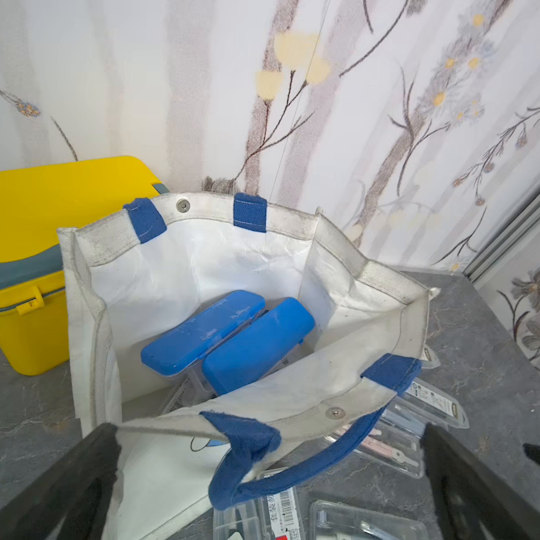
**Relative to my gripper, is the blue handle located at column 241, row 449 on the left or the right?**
left

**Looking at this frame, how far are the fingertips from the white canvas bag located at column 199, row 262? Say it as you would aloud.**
twenty-six centimetres

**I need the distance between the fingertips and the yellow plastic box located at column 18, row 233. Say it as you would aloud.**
twenty-nine centimetres

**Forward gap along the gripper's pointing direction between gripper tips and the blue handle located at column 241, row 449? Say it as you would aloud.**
three centimetres

